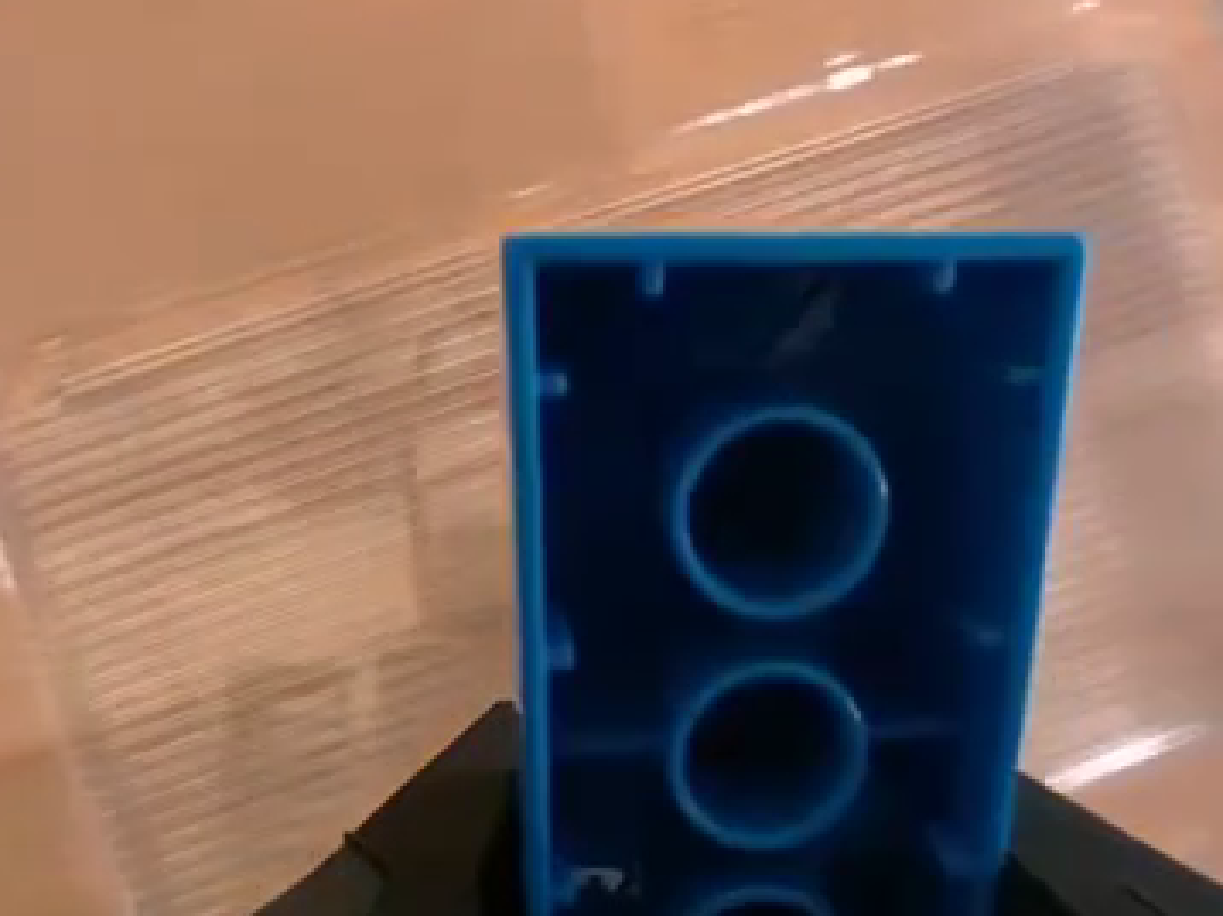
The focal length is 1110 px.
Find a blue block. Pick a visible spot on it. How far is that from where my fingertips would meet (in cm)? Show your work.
Where the fingertips would meet: at (694, 764), depth ≈ 11.0 cm
Blue block: at (790, 391), depth ≈ 7.3 cm
Forward = object depth - fingertip depth = 7.3 - 11.0 = -3.7 cm
Right of the fingertips ≈ 0.3 cm
Down from the fingertips ≈ -3.1 cm
Distance = √(forward² + right² + down²) = √((-3.7)² + 0.3² + (-3.1)²) = 4.8 cm
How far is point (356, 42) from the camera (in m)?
0.181
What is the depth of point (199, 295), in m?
0.174
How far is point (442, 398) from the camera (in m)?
0.180
